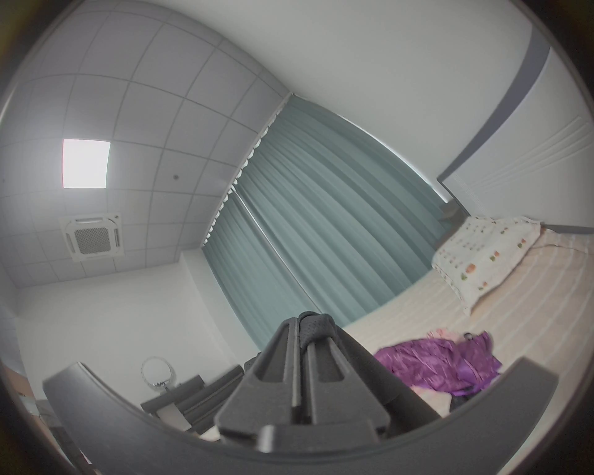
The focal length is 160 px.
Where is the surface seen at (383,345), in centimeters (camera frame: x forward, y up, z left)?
(65.6, -54.3, -43.8)

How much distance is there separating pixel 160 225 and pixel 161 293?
1.294 m

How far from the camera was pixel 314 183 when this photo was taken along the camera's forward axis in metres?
1.720

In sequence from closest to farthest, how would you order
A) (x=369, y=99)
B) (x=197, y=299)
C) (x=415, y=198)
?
1. (x=369, y=99)
2. (x=415, y=198)
3. (x=197, y=299)

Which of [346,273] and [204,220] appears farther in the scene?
[204,220]

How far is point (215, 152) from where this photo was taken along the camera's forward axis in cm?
184.5

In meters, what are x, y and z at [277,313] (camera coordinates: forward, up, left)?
(2.169, -1.082, 0.281)

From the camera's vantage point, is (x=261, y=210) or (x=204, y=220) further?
(x=204, y=220)

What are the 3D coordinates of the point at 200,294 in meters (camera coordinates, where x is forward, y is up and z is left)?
(2.540, -1.019, 1.734)

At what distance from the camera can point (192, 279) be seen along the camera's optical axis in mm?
2630

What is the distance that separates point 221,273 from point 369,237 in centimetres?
261.1

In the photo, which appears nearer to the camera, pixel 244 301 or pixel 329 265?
pixel 329 265

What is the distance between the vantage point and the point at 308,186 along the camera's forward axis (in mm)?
1759

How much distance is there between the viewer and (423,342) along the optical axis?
0.363 metres

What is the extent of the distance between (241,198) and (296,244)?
119.3cm

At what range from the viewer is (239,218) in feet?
7.922

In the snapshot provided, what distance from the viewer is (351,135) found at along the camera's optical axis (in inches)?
57.31

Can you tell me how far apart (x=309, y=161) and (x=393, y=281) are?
155.8 cm

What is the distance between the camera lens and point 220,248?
9.089ft

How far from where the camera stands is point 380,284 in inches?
56.33

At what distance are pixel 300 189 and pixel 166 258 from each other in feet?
9.640

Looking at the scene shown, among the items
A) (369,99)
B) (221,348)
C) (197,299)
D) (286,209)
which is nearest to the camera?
(369,99)

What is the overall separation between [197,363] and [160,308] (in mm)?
1142
